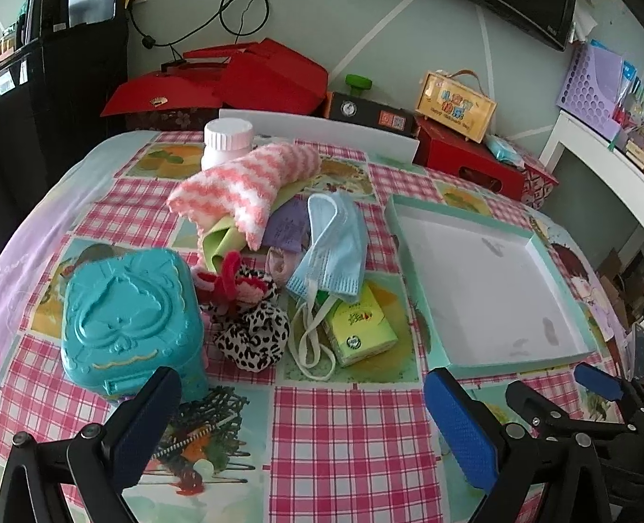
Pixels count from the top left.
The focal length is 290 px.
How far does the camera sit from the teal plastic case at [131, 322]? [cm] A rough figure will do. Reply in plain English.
Measured from the camera, the teal plastic case at [131, 322] is 11 cm away.

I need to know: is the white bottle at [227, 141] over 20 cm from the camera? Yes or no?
Yes

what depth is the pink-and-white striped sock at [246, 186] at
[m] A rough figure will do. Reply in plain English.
Along the camera's viewing axis, the pink-and-white striped sock at [246, 186] is 0.22 m out.

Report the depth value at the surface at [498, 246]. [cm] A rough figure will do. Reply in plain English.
From the lens, the surface at [498, 246] is about 38 cm away.

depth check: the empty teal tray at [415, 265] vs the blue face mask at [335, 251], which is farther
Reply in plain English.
When the empty teal tray at [415, 265] and the blue face mask at [335, 251] are compared by camera distance, the farther is the empty teal tray.

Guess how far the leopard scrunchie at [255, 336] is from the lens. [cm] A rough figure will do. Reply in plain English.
Along the camera's viewing axis, the leopard scrunchie at [255, 336] is 19 cm out.

